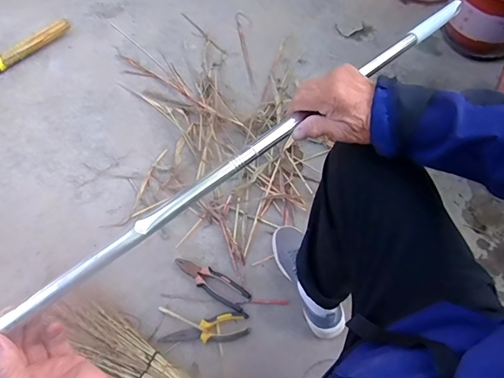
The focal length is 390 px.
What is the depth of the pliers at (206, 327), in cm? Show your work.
Opposite edges: (157, 341), (244, 316)
Actual size across the view ≈ 20.3 cm
Size in pixels = √((244 − 157)² + (341 − 316)²) = 91 px
Depth = focal length × actual size / size in pixels = 390 × 20.3 / 91 = 87.0 cm
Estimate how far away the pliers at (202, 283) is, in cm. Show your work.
Opposite edges: (176, 263), (241, 307)
Actual size across the view ≈ 18.9 cm
Size in pixels = √((241 − 176)² + (307 − 263)²) = 78 px
Depth = focal length × actual size / size in pixels = 390 × 18.9 / 78 = 94.5 cm
